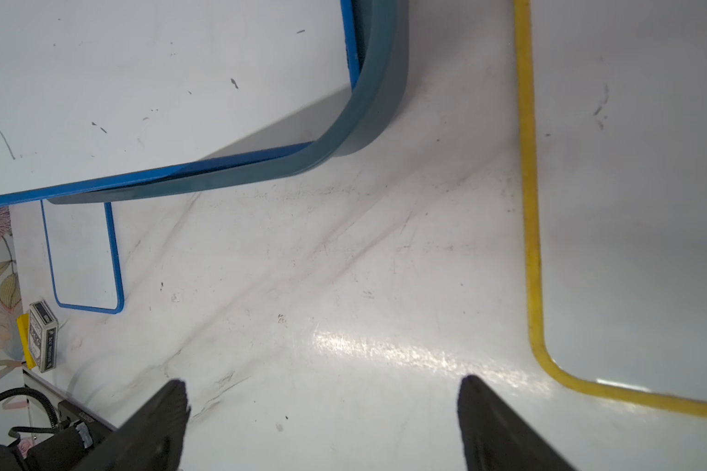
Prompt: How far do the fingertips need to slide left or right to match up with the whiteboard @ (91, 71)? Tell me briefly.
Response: About 13.1 centimetres left.

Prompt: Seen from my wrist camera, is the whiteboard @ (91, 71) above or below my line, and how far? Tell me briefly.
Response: About 8.5 centimetres up.

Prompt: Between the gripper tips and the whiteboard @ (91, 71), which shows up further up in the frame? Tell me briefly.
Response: The whiteboard @ (91, 71) is further up in the frame.

